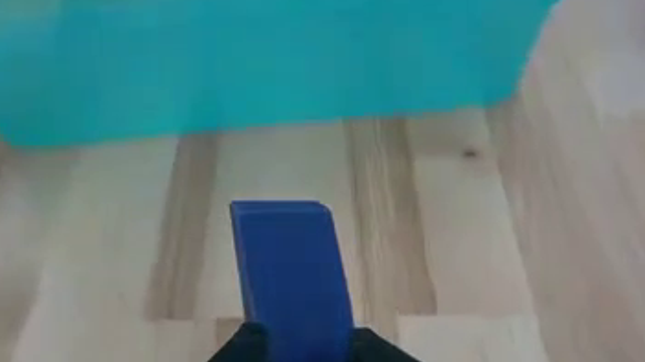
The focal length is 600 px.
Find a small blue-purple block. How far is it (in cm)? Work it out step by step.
Pixel: (285, 285)
Opposite edges: (261, 326), (352, 313)
Size in pixels = sqrt((352 - 261)**2 + (326 - 313)**2) = 92 px
True size ~ 1.7 cm
Distance from the camera = focal length * true size / size in pixels = 600 * 1.7 / 92 = 11.1 cm
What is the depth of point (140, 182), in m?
0.257
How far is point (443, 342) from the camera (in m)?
0.186
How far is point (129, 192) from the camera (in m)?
0.255
